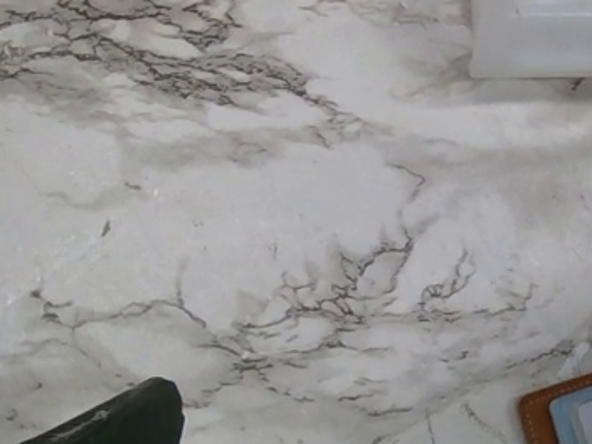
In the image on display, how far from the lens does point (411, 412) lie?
28.9cm

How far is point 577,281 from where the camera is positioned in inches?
11.75

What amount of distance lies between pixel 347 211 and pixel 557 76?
0.333 feet

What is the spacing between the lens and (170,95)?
12.25 inches

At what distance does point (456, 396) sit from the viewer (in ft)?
0.953

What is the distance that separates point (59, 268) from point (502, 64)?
0.189 m

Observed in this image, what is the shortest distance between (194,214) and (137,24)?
3.13 inches

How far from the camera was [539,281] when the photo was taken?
0.298 meters

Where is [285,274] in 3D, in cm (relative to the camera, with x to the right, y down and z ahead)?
(-0.3, 2.2, 29.9)

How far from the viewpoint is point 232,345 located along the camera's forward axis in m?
0.294

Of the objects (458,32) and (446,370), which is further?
(458,32)

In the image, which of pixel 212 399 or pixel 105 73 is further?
pixel 105 73

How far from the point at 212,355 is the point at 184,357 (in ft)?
0.036

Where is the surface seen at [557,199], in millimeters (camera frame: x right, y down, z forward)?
(113, -10, 305)

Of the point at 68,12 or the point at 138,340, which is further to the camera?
the point at 68,12

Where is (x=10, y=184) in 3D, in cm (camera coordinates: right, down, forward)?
(-10.6, -1.3, 30.5)

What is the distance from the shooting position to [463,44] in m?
0.316

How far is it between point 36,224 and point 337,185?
4.58 inches

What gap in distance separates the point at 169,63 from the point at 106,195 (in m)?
0.059

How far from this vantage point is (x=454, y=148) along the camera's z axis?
0.308 meters

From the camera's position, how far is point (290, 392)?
29.1 centimetres
